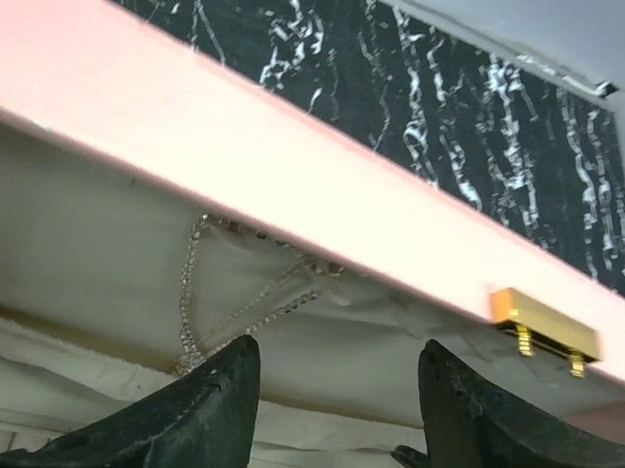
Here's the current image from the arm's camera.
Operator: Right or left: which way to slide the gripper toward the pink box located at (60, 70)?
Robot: For the pink box located at (60, 70), it's left.
